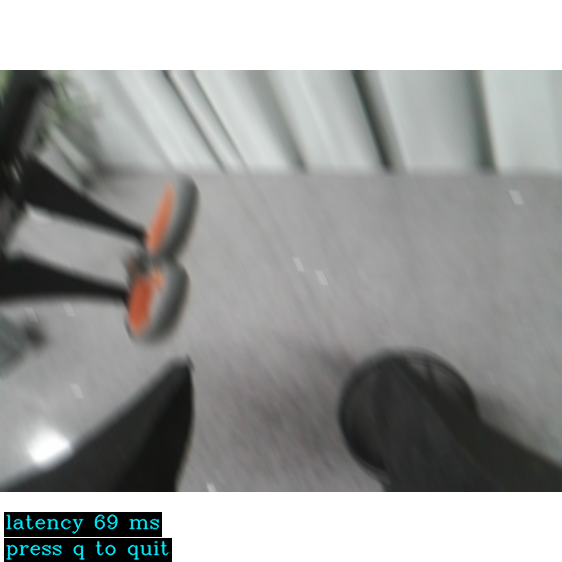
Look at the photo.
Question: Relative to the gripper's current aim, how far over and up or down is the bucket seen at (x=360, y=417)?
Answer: Shift 5.6 cm right and 13.5 cm down.

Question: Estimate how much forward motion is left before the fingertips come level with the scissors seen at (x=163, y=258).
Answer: Around 11.0 cm forward.

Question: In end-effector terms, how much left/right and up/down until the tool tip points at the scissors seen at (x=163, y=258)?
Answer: Shift 6.0 cm left and 0.0 cm up.

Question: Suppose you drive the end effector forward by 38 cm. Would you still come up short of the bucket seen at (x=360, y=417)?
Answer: No.

